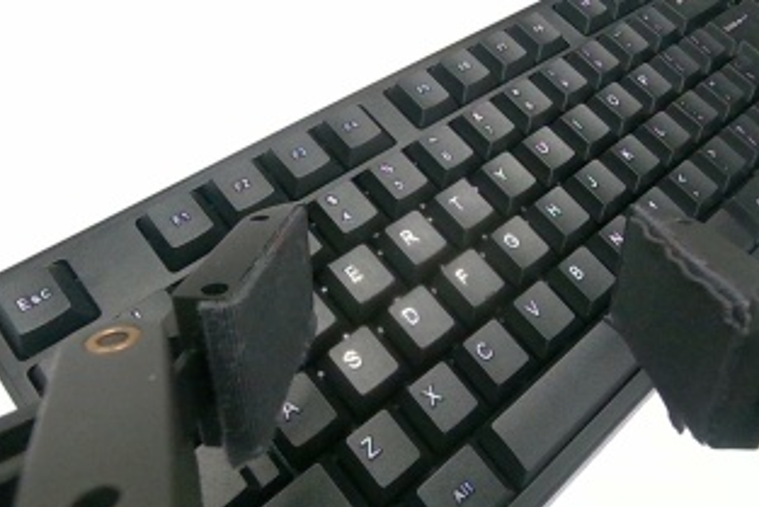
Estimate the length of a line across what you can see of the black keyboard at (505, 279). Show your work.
True size ~ 12.9 cm
Edge pixels: (400, 72), (592, 450)
Size in pixels = sqrt((592 - 400)**2 + (450 - 72)**2) = 424 px
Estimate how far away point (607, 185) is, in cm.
16.5
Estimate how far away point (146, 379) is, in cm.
6.7
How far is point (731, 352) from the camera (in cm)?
7.8
